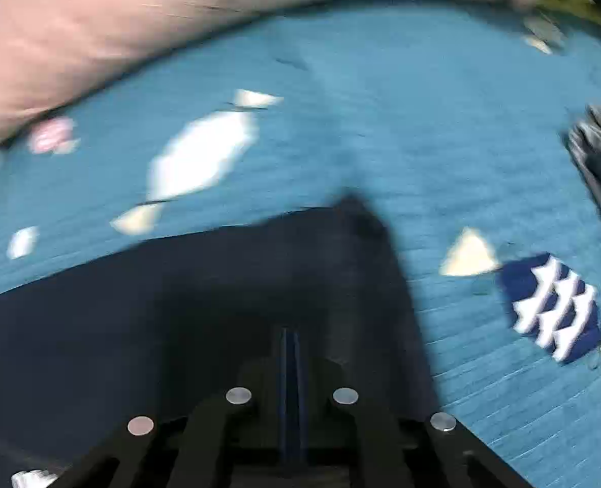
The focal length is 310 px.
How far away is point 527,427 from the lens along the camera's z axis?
0.13 metres

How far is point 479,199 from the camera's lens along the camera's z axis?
185 millimetres

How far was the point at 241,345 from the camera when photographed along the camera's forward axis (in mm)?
152

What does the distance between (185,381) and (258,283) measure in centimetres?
6.7

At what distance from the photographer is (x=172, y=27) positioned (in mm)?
273

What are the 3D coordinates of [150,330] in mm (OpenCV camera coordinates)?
(-87, 50, 161)

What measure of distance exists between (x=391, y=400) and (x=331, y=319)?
5.1 centimetres

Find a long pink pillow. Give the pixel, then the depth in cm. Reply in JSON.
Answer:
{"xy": [182, 12], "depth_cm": 26.1}

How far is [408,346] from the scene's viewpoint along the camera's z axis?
145 millimetres

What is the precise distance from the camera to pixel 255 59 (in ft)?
0.85

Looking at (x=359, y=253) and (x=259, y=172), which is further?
(x=259, y=172)

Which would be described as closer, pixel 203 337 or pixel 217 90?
pixel 203 337

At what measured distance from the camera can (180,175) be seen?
0.733 feet

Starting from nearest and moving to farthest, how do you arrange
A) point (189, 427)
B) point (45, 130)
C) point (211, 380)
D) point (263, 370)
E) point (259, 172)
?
point (189, 427) < point (263, 370) < point (211, 380) < point (259, 172) < point (45, 130)

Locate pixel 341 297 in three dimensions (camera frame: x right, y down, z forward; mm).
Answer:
(21, 27, 156)

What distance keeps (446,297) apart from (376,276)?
46mm

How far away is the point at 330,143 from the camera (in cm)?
21.7

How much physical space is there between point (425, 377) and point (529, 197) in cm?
15.1
